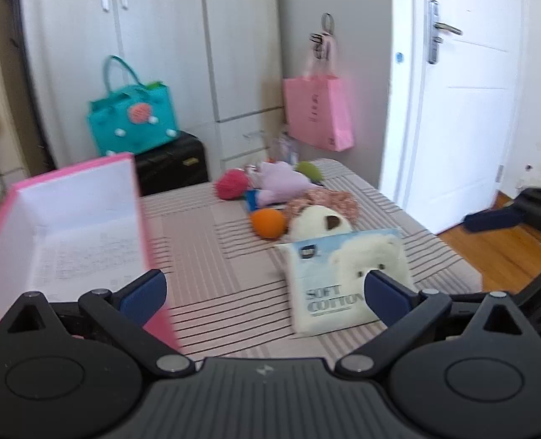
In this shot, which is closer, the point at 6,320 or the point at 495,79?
the point at 6,320

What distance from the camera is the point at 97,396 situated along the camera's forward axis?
4.6 centimetres

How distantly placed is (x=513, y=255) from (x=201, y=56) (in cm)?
170.7

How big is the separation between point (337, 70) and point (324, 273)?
94.8 centimetres

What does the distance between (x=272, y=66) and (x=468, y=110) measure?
2.874ft

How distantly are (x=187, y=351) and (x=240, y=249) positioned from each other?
16.2 centimetres

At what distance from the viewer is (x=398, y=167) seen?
1029 millimetres

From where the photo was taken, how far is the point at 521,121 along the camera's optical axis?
3.899 ft

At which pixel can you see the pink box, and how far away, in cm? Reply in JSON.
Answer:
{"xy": [51, 231], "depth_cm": 41.8}

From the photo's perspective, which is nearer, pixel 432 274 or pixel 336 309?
pixel 336 309

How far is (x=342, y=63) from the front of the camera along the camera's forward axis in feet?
3.249

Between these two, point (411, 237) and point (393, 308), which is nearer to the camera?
point (393, 308)

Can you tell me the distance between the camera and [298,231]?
1.127ft

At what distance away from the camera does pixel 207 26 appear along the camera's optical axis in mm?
1053

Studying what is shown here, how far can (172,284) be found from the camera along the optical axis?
1.182 ft

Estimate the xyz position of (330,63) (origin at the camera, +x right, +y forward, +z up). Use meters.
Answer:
(0.219, 1.014, 0.558)

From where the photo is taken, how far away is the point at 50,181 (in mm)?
383

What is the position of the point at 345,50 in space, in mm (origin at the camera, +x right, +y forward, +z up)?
(263, 956, 581)
